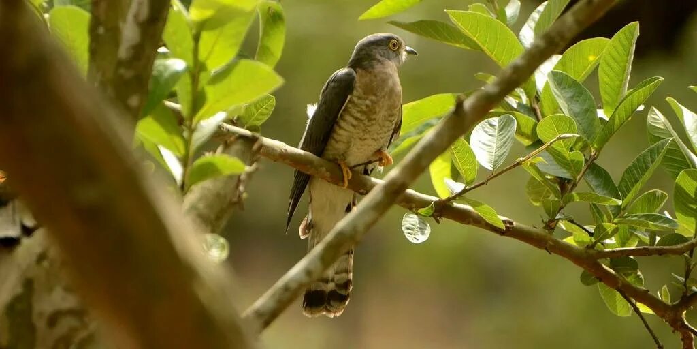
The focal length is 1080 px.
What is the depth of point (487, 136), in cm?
97.0
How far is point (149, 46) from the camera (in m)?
0.719
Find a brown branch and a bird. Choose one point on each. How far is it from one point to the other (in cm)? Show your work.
Brown branch: at (455, 215), depth ~ 99.7 cm
Bird: at (348, 146), depth ~ 132.7 cm
Difference in the image plane ~ 12.2 cm
Depth difference = 132.7 - 99.7 = 33.0 cm
Distance = sqrt(difference in the image plane**2 + depth difference**2) = sqrt(12.2**2 + 33.0**2) = 35.2 cm
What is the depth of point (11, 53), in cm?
62.3
